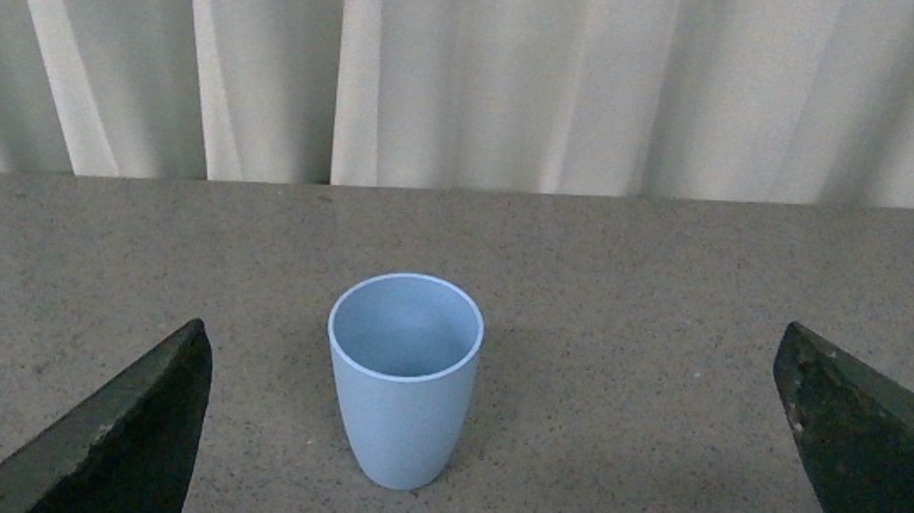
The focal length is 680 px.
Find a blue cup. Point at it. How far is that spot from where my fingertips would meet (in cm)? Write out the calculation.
Where the fingertips would meet: at (483, 346), depth ≈ 10.2 cm
Blue cup: at (408, 330), depth ≈ 39.9 cm
Forward = object depth − fingertip depth = 39.9 − 10.2 = 29.7 cm
Right of the fingertips ≈ -1.8 cm
Down from the fingertips ≈ 5.3 cm
Distance = √(forward² + right² + down²) = √(29.7² + (-1.8)² + 5.3²) = 30.2 cm
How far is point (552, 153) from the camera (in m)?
0.672
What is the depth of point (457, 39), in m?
0.611
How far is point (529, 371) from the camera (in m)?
0.469
